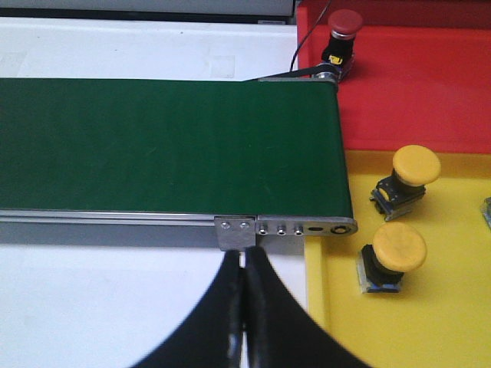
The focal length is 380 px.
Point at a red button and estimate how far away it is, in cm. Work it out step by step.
Pixel: (345, 21)
Opposite edges: (328, 22), (362, 22)
Apparent size = 362 - 328 = 34 px
Physical size ~ 3.6 cm
Distance = focal length * physical size / apparent size = 380 * 3.6 / 34 = 40.2 cm
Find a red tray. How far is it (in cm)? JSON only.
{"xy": [416, 87], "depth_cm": 46.2}
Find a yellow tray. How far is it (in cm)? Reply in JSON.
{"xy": [432, 325], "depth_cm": 31.7}
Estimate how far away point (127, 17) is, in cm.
55.1
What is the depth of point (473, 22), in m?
0.512
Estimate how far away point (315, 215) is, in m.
0.298
